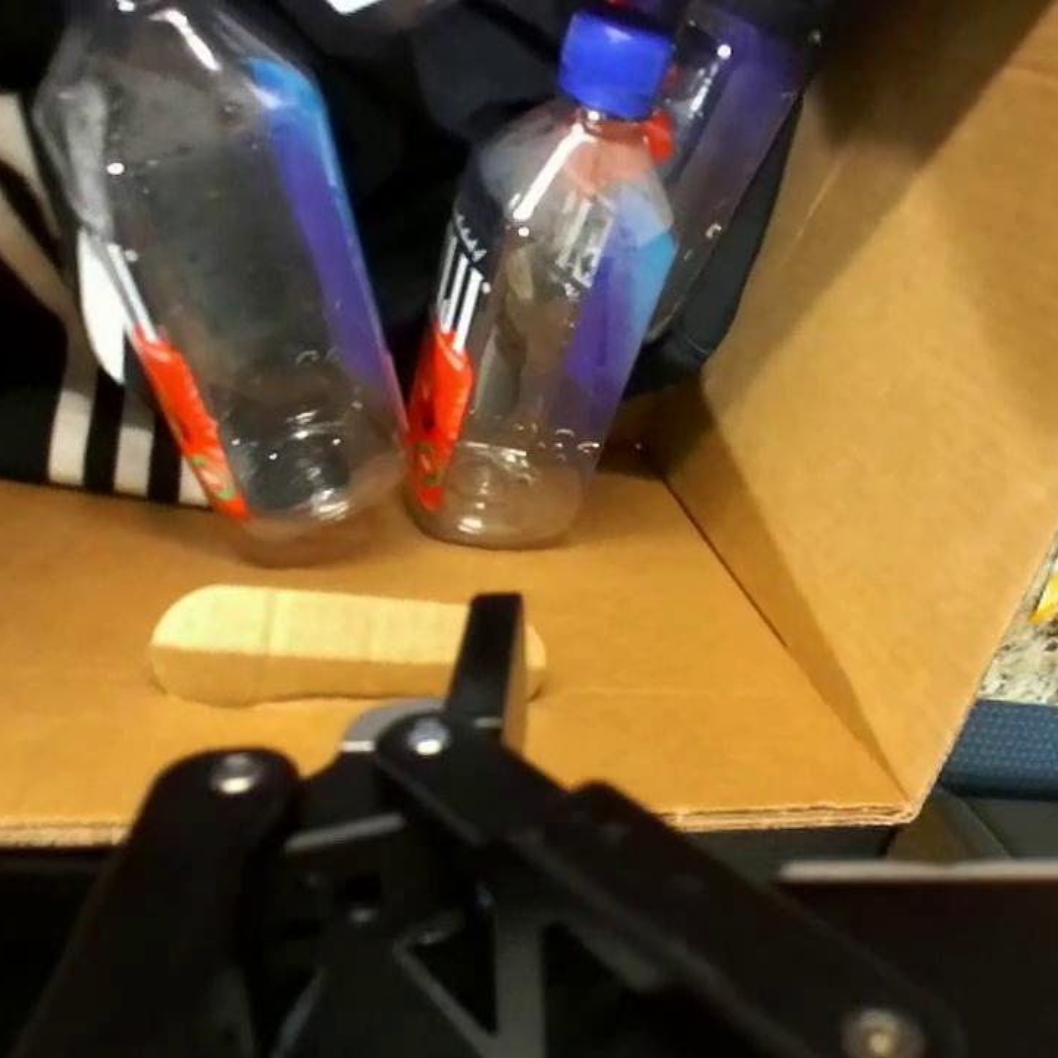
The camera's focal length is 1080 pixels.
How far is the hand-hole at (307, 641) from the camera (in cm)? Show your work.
Real span ~ 2.9 cm
Endpoints: (307, 591), (307, 698)
Span in pixels = 698 - 591 = 107 px
Depth = focal length * real span / span in pixels = 1080 * 2.9 / 107 = 29.3 cm
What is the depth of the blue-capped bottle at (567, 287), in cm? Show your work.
Real span ~ 6.8 cm
Endpoints: (445, 257), (653, 309)
Span in pixels = sqrt((653 - 445)**2 + (309 - 257)**2) = 214 px
Depth = focal length * real span / span in pixels = 1080 * 6.8 / 214 = 34.3 cm
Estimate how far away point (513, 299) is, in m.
0.330
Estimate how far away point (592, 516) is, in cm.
45.2
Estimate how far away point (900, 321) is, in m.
0.367
